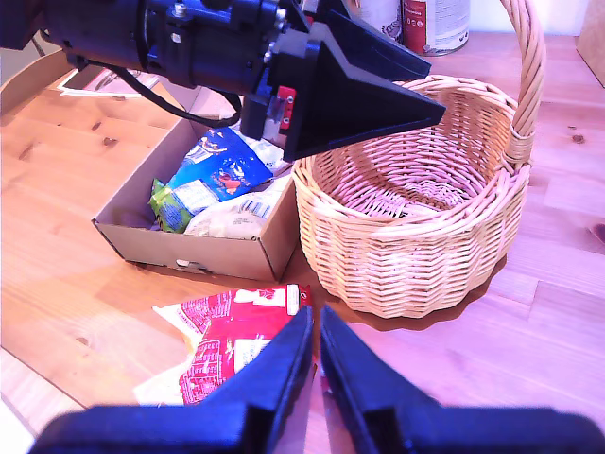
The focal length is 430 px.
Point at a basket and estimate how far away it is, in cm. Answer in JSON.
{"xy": [433, 222], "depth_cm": 28.6}
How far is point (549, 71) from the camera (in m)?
0.598
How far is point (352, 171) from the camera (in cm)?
45.1
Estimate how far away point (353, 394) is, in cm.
8.2
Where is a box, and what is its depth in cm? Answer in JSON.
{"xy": [142, 245], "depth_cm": 43.6}
